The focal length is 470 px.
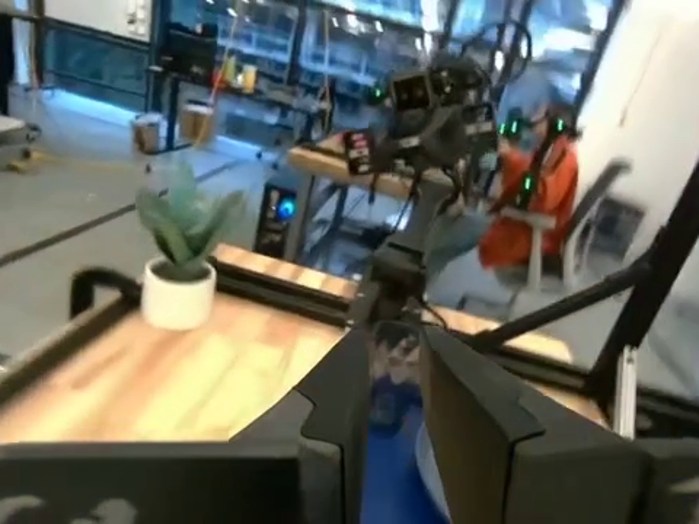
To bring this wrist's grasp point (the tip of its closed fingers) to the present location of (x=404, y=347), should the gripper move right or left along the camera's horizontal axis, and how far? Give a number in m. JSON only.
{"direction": "right", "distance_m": 0.057}

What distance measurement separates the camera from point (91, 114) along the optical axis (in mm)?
4806

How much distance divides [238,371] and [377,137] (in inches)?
13.87

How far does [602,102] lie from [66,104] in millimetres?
5059

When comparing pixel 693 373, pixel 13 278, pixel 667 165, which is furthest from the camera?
pixel 667 165

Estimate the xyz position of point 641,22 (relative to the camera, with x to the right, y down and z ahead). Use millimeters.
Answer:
(2267, -1862, 3645)

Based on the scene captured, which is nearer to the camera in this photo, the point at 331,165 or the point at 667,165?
the point at 331,165

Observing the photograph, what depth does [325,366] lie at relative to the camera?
3.28 inches

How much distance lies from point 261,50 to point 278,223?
2.38m

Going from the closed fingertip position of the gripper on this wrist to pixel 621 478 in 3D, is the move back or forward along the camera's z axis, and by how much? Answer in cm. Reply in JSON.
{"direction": "back", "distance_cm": 7.1}

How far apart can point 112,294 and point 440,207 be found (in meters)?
0.48

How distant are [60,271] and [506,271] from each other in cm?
233.2

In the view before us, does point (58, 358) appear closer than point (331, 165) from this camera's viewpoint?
Yes

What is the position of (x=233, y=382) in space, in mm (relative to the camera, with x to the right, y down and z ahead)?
(-150, 155, 606)

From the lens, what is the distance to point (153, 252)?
279.3 centimetres

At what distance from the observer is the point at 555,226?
247.1 centimetres

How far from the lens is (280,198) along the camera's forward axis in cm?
284.3

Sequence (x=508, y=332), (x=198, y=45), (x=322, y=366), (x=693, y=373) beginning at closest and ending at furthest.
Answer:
1. (x=322, y=366)
2. (x=508, y=332)
3. (x=693, y=373)
4. (x=198, y=45)

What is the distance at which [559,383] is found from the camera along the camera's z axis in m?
0.78

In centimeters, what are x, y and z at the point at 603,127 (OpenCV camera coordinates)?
(209.8, -111.4, 388.1)

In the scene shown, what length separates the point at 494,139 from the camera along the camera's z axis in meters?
0.55

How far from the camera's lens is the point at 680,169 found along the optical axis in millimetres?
3723

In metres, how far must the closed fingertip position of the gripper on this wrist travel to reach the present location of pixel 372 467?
0.47

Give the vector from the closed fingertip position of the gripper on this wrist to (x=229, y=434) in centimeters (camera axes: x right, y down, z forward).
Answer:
(-14.4, 17.2, 41.3)

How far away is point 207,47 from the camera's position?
4381mm

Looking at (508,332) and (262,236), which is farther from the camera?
(262,236)

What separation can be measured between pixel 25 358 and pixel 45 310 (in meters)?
1.80
